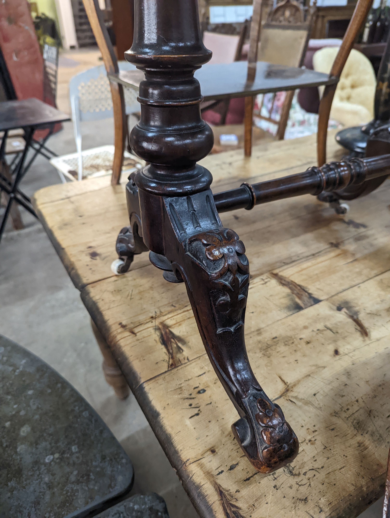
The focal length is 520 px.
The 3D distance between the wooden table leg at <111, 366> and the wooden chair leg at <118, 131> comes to 535 millimeters.
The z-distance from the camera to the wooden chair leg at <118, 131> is 1199 millimeters.
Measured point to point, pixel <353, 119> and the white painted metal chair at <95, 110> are 1158 millimeters apart.
